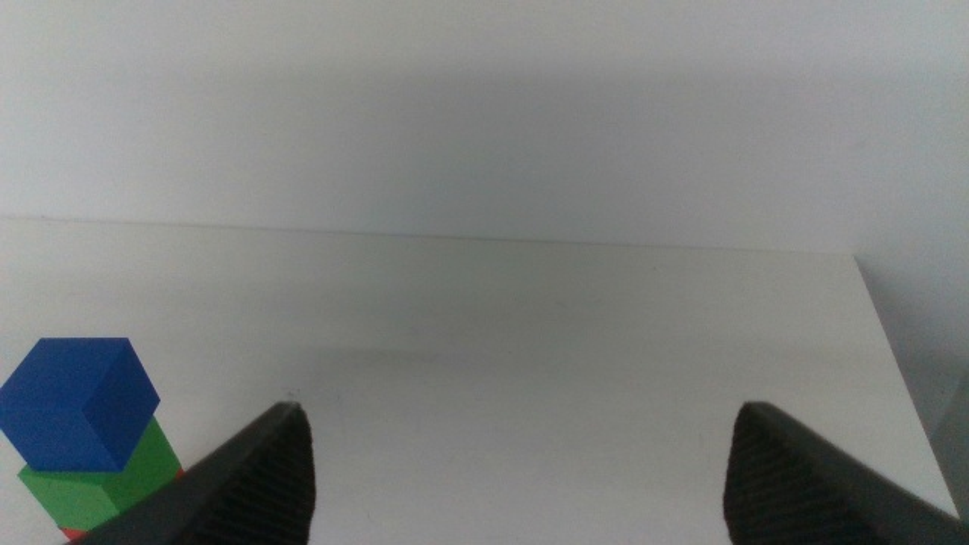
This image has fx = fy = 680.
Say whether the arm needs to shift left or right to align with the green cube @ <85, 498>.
Left

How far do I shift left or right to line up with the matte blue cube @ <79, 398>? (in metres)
0.205 m left

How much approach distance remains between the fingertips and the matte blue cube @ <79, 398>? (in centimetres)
19.3 cm

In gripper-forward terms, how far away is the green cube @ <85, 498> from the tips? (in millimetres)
207 mm

